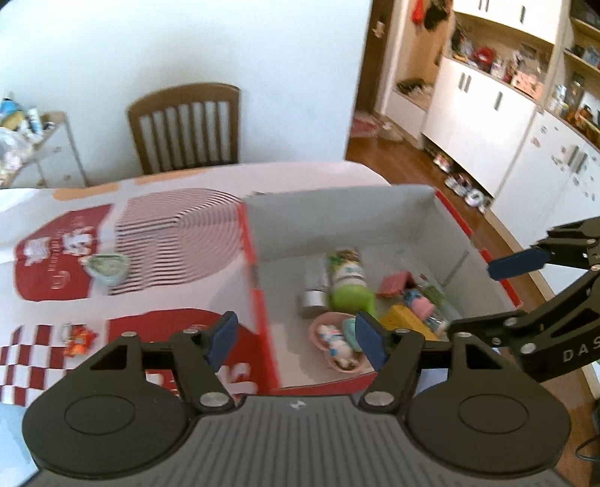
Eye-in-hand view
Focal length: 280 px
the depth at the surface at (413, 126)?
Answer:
237.2 cm.
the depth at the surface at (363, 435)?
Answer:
4.8 cm.
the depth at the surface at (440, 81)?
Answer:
183.0 cm.
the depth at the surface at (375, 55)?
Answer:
231.0 cm.
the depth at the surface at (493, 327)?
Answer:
12.0 cm.
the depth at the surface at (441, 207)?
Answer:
35.9 cm.
